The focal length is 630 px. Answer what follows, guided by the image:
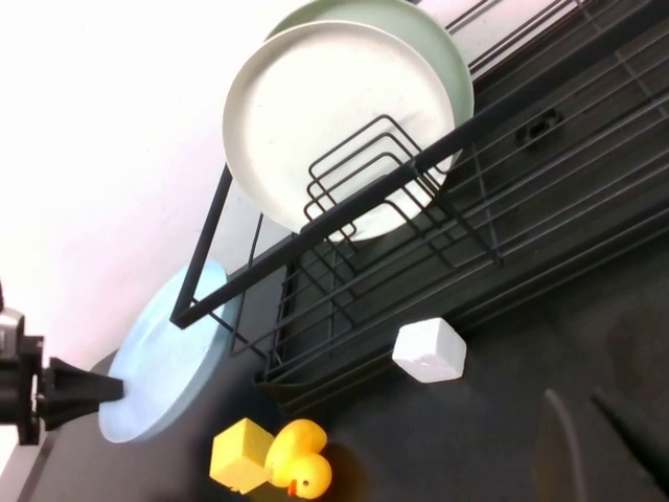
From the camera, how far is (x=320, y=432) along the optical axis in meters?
0.447

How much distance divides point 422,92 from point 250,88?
133mm

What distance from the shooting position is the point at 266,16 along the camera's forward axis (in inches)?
24.30

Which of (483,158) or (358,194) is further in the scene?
(483,158)

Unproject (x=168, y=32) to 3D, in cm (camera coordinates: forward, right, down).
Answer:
(62.6, -16.0, -22.8)

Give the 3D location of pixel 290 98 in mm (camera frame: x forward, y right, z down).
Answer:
(503, -33, -132)

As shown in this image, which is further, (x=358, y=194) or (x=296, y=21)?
(x=296, y=21)

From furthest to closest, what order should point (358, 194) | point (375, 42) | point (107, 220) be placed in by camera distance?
1. point (107, 220)
2. point (375, 42)
3. point (358, 194)

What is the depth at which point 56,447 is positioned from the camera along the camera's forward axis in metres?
0.741

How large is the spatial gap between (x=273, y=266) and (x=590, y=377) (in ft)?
0.657

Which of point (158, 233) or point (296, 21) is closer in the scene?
point (296, 21)

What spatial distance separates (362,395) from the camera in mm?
460

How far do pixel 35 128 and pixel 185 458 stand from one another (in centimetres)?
39.0

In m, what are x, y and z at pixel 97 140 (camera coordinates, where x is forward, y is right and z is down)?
(0.695, -0.255, -0.135)

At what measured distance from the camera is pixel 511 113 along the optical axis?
359mm

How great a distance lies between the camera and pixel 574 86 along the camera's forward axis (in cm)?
52.7

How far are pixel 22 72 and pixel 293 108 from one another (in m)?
0.322

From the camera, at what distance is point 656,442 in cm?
9.4

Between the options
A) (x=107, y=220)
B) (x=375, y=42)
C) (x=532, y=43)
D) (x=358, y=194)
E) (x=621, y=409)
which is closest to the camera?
(x=621, y=409)

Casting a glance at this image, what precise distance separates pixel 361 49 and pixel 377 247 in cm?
16.5

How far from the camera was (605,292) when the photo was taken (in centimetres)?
38.0

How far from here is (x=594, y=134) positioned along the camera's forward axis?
18.52 inches

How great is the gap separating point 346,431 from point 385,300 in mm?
108
